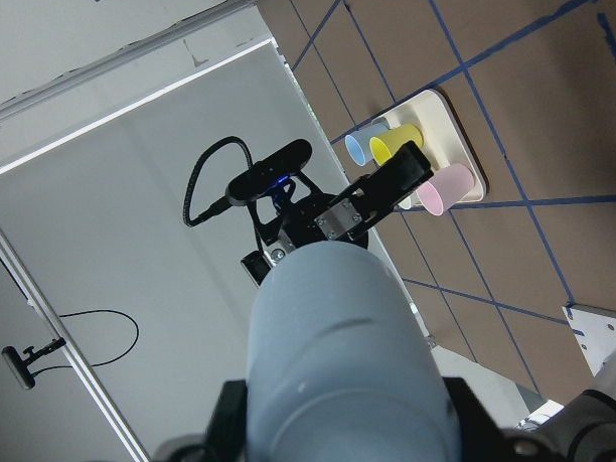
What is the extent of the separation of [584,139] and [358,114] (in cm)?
61.5

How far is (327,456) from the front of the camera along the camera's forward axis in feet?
0.380

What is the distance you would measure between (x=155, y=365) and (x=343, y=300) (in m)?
2.493

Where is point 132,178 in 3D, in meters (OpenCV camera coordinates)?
(-0.862, -0.257, 2.303)

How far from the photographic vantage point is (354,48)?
0.984 m

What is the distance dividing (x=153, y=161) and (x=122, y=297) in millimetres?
696

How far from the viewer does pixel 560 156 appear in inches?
25.19

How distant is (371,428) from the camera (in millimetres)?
114

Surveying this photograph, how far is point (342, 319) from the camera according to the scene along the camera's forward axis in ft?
0.438

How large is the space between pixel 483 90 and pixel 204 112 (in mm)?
1863

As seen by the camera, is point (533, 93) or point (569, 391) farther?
point (569, 391)

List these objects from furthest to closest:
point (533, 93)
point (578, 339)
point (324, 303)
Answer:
point (578, 339), point (533, 93), point (324, 303)

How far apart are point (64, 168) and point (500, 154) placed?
2.093m

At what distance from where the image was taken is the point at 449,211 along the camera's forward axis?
0.991m

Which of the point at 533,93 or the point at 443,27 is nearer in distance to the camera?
the point at 533,93

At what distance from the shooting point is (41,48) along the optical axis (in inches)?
83.36

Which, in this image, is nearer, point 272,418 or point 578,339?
point 272,418

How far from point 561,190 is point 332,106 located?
0.708m

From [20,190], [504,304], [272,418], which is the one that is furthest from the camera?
[20,190]

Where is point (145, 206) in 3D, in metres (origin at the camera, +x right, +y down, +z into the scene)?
(-0.807, -0.120, 2.328)

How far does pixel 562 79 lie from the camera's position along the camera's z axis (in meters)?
0.572

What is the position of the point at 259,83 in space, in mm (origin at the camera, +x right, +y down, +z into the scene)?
(-250, -758, 2400)

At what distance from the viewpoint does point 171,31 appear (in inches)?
52.14
